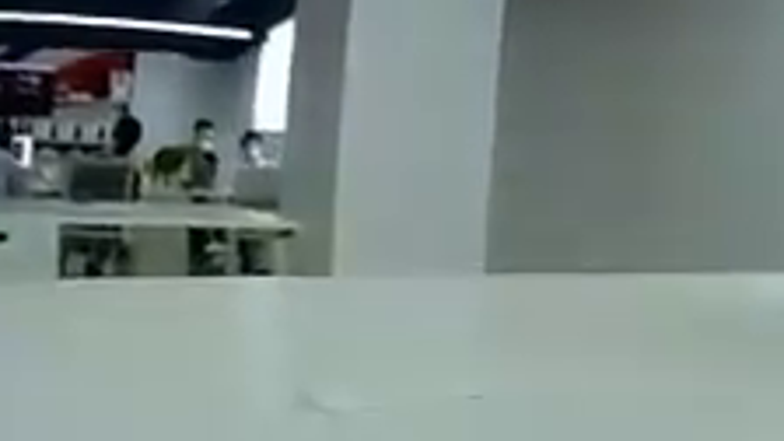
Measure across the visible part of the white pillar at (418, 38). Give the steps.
Actual span ~ 85.0 cm
Opposite edges: (298, 29), (497, 44)
Span in pixels = sqrt((497 - 298)**2 + (44 - 29)**2) = 200 px
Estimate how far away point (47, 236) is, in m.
1.88
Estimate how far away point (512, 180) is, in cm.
393.6
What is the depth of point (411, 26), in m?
2.84
